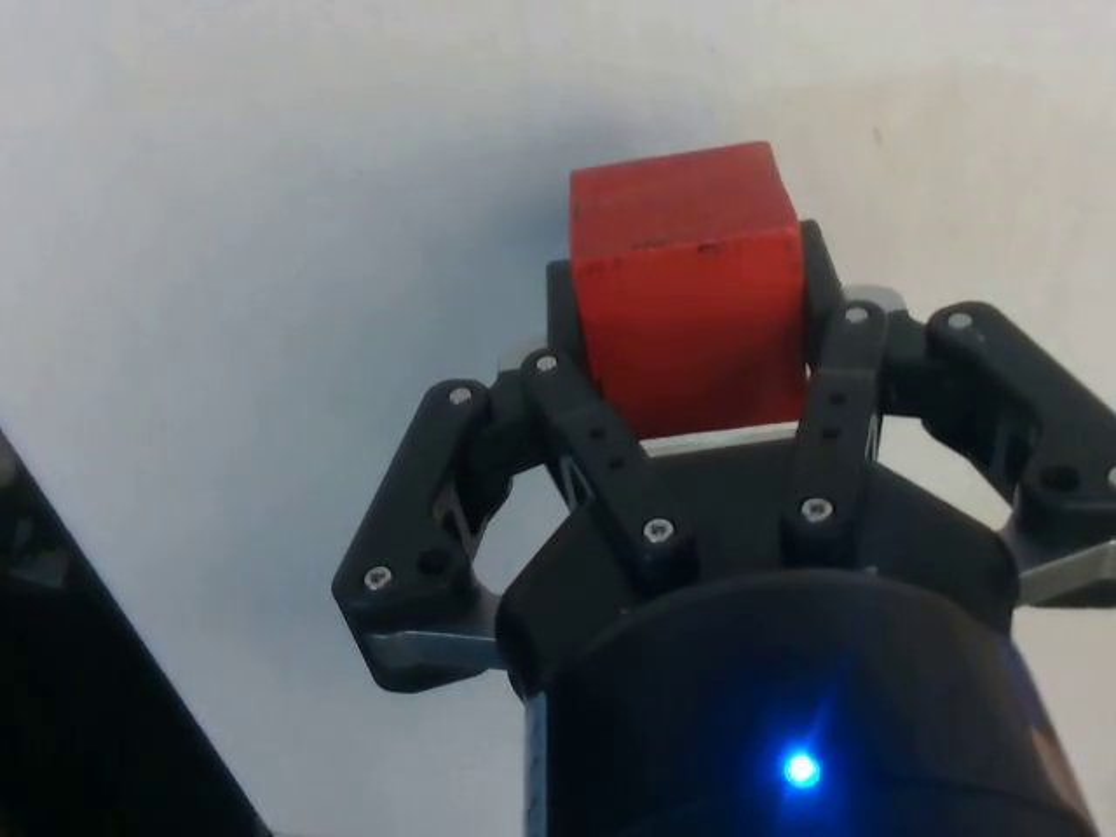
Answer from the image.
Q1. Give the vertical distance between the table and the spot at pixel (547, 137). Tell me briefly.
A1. Measured up from the table, the spot at pixel (547, 137) is at 0mm.

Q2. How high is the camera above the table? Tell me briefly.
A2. The camera is 310mm above the table.

